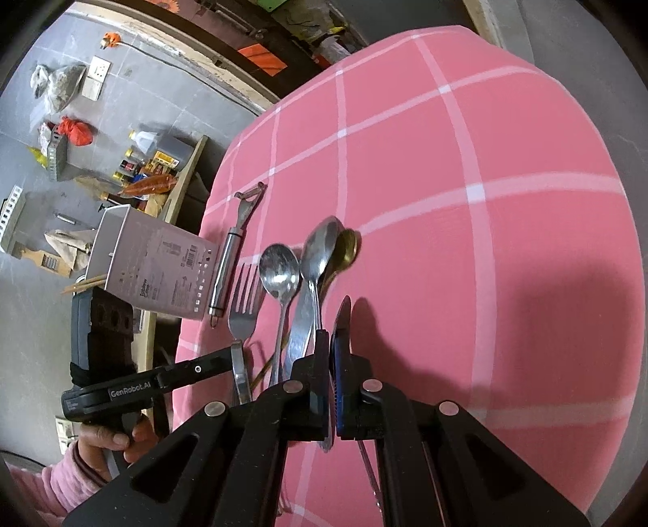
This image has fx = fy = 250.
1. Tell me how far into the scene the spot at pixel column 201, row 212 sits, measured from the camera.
32.5 inches
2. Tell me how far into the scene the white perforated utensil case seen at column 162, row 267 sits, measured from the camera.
9.7 inches
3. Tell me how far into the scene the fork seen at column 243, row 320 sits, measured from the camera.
8.2 inches
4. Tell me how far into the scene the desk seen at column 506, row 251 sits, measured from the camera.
3.4 inches
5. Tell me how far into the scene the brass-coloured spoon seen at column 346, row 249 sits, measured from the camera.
6.0 inches
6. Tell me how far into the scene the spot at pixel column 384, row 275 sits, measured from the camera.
5.2 inches
